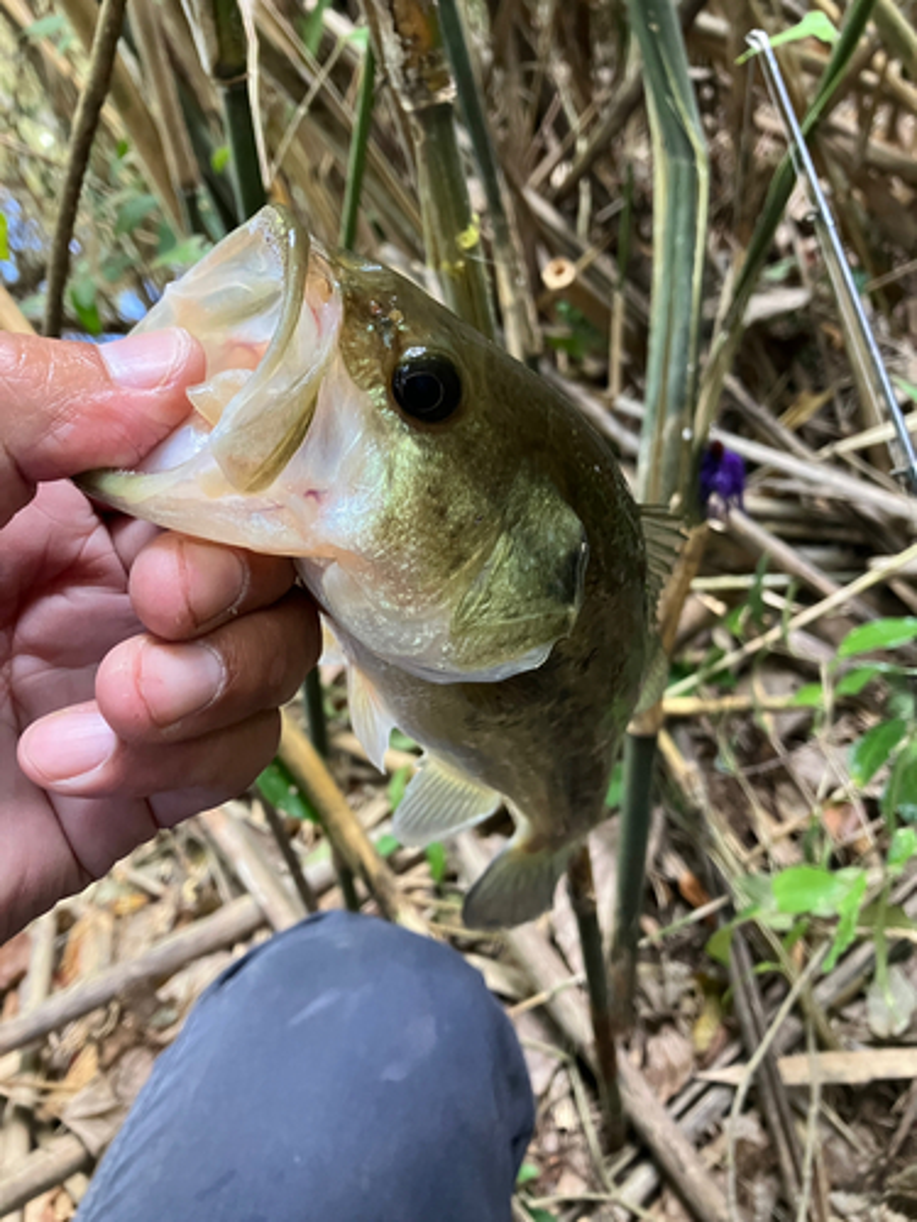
Prompt: How wide do my fingers need to spread to hold the fish at (421, 534) in mm?
Response: 79 mm.

